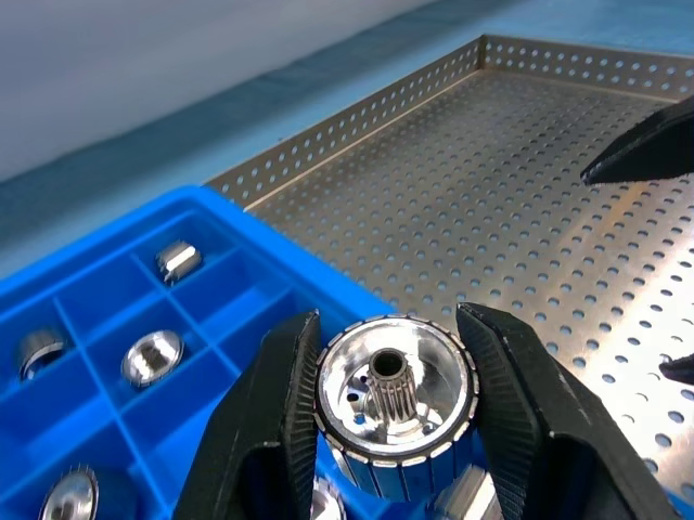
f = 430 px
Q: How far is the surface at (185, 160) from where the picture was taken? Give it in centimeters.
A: 43.2
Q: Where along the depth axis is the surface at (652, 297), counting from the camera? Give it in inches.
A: 9.7
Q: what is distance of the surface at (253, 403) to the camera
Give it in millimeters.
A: 66
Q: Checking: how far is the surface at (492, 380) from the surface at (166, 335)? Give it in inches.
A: 7.8
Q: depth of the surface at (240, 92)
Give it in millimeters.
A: 531
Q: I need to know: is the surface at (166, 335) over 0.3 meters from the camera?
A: Nope
